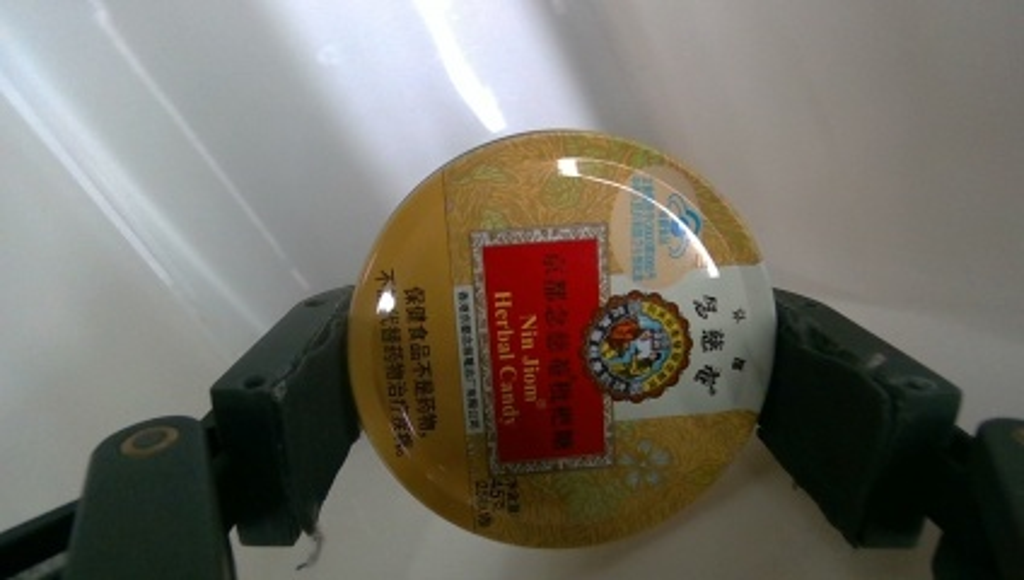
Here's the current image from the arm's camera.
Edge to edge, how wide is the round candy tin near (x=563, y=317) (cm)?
Roughly 6.8 centimetres.
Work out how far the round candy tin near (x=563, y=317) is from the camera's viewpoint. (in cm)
Roughly 8.2 centimetres.
